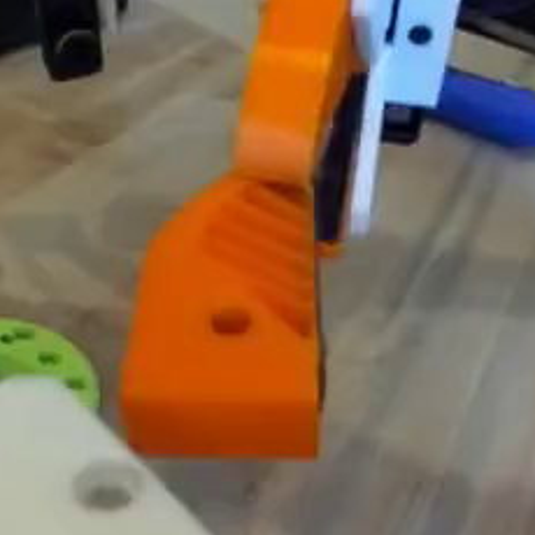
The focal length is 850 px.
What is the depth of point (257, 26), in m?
0.31
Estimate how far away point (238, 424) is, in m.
0.14
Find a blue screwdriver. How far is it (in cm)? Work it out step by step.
Pixel: (498, 105)
Endpoints: (486, 139), (507, 84)
Span in pixels = √((507 − 486)² + (139 − 84)²) = 59 px
Real span ≈ 4.6 cm
Depth = focal length × real span / span in pixels = 850 × 4.6 / 59 = 66.3 cm
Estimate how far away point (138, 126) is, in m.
0.61
